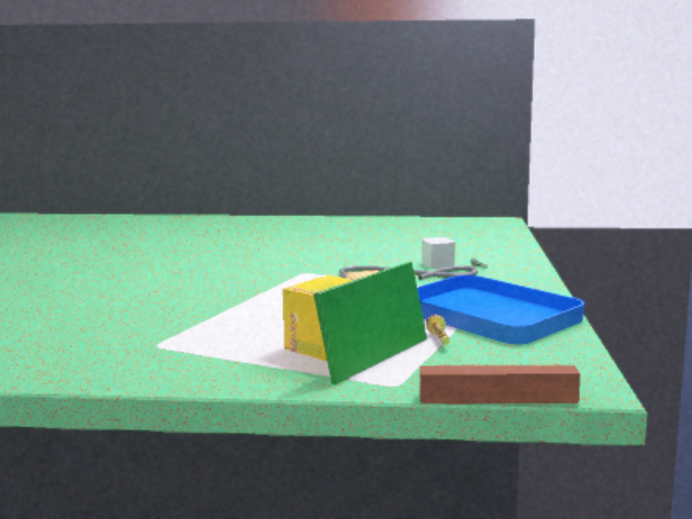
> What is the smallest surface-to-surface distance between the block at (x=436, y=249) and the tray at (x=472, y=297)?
around 10.4 centimetres
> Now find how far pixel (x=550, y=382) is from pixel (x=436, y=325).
around 16.5 centimetres
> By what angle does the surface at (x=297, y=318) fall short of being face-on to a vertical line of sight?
around 90 deg
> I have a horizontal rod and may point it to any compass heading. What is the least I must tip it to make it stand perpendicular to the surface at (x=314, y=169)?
around 0 deg
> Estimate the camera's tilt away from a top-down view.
around 76 deg
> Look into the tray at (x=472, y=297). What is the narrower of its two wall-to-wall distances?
around 12.0 centimetres
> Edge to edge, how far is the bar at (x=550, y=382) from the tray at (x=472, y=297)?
around 11.2 centimetres
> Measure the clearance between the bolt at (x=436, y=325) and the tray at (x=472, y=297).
around 1.8 centimetres
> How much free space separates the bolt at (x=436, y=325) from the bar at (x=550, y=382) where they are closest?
around 9.7 centimetres
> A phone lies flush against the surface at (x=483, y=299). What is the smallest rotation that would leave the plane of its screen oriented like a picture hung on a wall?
around 89 deg
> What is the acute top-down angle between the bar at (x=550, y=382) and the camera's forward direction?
around 88 deg
